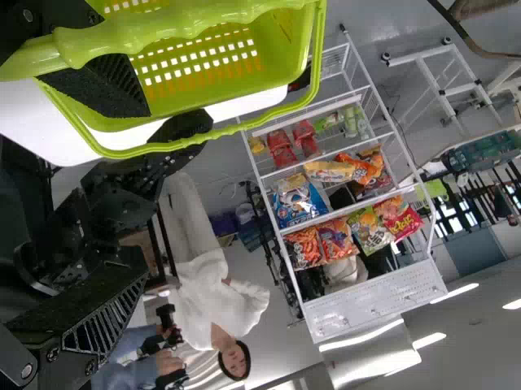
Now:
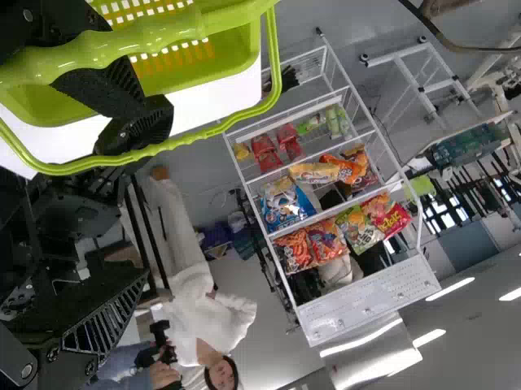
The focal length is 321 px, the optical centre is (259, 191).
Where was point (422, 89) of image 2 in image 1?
[442, 92]
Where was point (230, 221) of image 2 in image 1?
[238, 212]
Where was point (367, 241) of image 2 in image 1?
[377, 243]
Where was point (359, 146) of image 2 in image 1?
[375, 147]
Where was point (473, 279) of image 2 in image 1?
[477, 285]
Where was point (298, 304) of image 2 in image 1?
[304, 300]
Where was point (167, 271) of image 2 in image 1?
[178, 258]
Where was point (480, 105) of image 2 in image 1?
[500, 110]
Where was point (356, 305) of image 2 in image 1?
[361, 306]
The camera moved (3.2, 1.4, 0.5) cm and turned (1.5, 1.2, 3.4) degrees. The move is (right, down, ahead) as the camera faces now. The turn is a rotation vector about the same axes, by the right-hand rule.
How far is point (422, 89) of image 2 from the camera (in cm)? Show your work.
Same point in image 1: (442, 92)
Lens distortion: small
Without the rotation = (442, 92) rotated by (-1.5, -1.2, -3.4) degrees = (426, 92)
Disparity in x = 426 - 422 = 4 px, too small to triangulate
Depth by eye ~ 200.9 cm
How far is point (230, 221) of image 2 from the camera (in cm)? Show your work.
Same point in image 1: (238, 212)
Lens distortion: small
Without the rotation = (238, 212) rotated by (-1.5, -1.2, -3.4) degrees = (233, 222)
Disparity in x = 233 - 230 = 3 px, too small to triangulate
Depth by eye ~ 419.2 cm
